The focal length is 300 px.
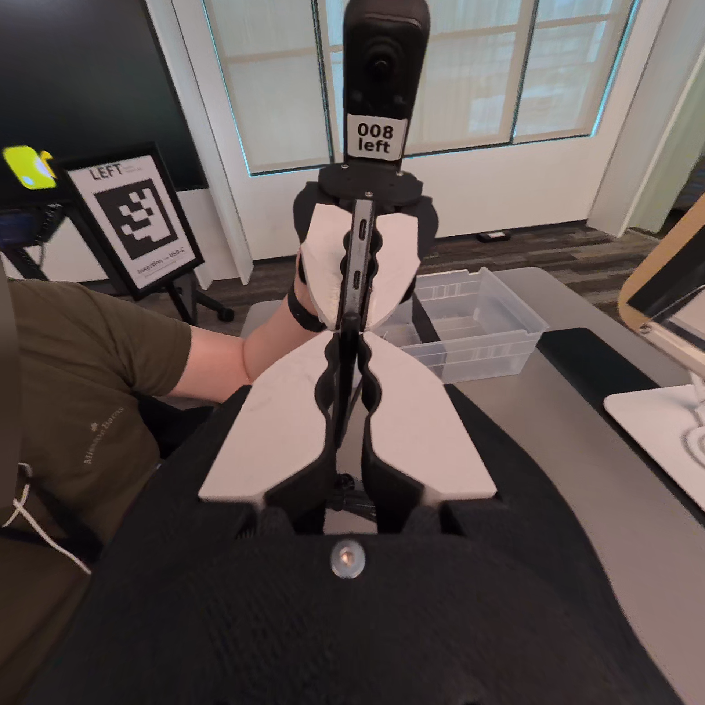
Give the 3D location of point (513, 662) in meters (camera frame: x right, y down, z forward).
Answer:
(0.022, 0.042, 0.040)

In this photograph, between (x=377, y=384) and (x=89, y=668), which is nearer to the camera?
(x=89, y=668)

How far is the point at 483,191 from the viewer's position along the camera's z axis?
2.716m

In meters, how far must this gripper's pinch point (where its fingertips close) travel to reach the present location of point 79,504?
0.375

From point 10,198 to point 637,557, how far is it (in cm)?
205.1

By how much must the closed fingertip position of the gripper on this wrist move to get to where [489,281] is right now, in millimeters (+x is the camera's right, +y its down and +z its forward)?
(260, -128, 415)

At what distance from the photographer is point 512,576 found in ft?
0.157

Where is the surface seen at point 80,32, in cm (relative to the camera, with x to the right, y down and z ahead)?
(-86.1, -101.2, 93.5)

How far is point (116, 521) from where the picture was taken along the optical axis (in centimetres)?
34.6

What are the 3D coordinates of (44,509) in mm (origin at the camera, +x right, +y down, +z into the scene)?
(-296, 150, 284)

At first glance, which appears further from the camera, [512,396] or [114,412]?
[512,396]

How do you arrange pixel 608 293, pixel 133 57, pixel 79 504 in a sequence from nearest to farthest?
1. pixel 79 504
2. pixel 133 57
3. pixel 608 293

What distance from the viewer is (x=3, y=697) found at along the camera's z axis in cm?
23.7

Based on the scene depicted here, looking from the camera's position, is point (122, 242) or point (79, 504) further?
point (122, 242)

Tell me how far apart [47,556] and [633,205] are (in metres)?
3.741

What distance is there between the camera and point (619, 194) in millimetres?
2587

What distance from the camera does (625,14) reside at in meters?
2.133

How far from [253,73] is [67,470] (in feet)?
9.413

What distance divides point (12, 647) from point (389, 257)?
42.2cm

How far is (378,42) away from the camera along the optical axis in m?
0.153

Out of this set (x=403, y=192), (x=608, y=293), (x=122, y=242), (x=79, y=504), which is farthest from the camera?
(x=608, y=293)

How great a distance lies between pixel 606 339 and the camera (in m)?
0.535

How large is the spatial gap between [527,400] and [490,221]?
2.984 m

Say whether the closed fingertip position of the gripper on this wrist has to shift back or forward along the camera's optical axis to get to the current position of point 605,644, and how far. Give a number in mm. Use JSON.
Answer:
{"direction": "back", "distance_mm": 101}

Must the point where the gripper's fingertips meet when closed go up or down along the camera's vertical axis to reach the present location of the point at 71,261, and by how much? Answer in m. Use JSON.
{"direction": "up", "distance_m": 0.756}

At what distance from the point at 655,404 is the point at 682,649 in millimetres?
289

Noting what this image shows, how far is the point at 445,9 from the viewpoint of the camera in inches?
81.00
